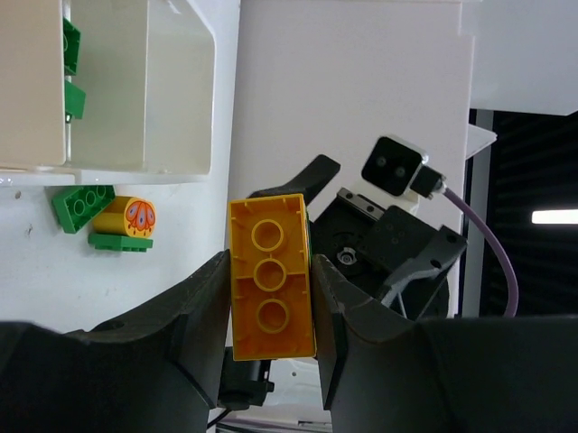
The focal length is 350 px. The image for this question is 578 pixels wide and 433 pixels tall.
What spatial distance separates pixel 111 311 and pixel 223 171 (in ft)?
1.44

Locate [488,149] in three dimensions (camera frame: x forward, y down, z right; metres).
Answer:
(3.877, -0.802, 2.186)

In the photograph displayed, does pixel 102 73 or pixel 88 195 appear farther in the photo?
pixel 88 195

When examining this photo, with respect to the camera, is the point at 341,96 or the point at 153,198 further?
the point at 341,96

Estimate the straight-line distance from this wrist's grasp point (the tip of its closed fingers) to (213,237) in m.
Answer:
0.58

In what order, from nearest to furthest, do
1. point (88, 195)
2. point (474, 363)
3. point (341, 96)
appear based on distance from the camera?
1. point (474, 363)
2. point (88, 195)
3. point (341, 96)

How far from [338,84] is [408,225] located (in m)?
0.64

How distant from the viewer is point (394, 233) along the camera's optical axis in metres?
0.26

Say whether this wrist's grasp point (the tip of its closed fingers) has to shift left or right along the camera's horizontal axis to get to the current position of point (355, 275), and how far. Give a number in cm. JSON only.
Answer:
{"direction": "right", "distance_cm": 5.2}

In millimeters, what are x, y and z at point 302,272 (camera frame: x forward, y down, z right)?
(136, 20, 5)

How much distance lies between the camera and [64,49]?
232 millimetres

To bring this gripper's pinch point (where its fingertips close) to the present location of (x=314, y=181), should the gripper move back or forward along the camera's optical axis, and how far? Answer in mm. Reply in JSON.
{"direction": "forward", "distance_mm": 109}

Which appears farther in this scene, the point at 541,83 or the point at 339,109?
the point at 541,83

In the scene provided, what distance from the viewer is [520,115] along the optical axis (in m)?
3.40

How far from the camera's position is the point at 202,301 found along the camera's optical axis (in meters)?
0.09

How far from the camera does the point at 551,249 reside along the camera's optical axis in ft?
9.72

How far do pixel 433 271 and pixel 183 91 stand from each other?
276 mm

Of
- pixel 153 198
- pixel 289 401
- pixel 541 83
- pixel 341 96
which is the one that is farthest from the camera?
pixel 541 83

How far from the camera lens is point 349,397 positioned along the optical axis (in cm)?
6.3

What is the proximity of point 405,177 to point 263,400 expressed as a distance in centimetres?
38.0

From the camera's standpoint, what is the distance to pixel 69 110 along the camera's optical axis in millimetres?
226

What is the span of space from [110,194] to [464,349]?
0.34m

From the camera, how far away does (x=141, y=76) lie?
259 mm

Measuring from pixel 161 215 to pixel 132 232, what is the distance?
5.29 inches

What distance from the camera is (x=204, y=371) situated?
3.74 inches

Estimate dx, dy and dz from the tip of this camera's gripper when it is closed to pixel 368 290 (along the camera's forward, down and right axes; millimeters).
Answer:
(97, 32, 60)

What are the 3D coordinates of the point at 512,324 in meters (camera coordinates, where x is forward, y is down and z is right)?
(0.034, 0.010, 0.021)
